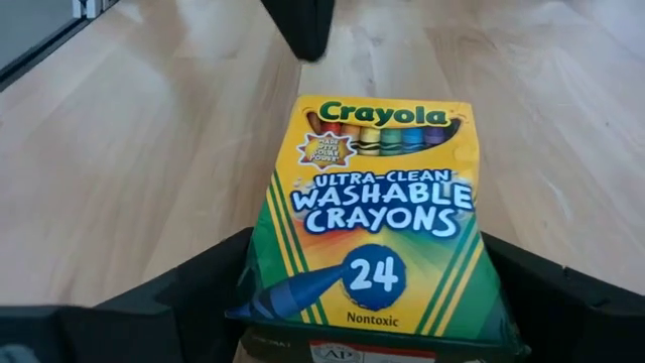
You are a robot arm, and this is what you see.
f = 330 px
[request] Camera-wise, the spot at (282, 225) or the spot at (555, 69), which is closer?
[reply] the spot at (282, 225)
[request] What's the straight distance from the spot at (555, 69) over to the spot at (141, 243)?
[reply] approximately 26.4cm
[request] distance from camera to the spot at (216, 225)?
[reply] approximately 13.2cm
